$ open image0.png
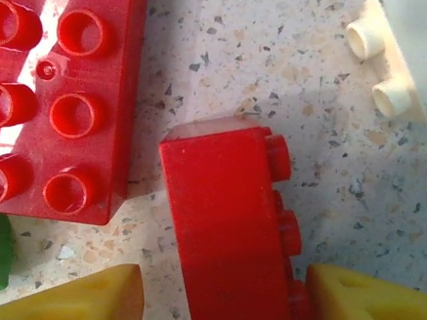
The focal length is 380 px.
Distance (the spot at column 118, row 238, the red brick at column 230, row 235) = 4 centimetres.
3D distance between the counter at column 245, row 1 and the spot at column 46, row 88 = 5 centimetres.
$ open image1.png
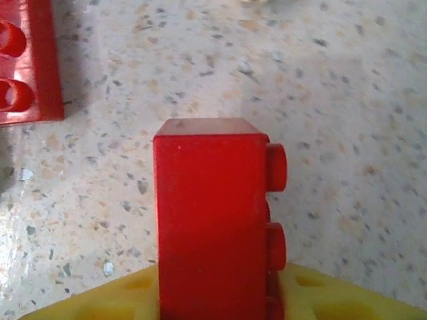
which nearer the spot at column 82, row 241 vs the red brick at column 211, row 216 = The red brick at column 211, row 216.
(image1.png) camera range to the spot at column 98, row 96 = 13 centimetres.
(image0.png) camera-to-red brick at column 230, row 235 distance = 7 centimetres.
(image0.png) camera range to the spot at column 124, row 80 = 8 centimetres.
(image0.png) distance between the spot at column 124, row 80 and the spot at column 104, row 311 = 5 centimetres.
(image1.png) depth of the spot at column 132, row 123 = 13 centimetres.
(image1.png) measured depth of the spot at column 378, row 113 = 13 centimetres.
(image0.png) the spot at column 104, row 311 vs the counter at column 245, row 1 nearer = The spot at column 104, row 311.
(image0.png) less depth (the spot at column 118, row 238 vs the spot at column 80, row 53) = The spot at column 80, row 53.
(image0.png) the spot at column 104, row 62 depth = 8 centimetres.
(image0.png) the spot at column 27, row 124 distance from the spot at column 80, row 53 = 2 centimetres.
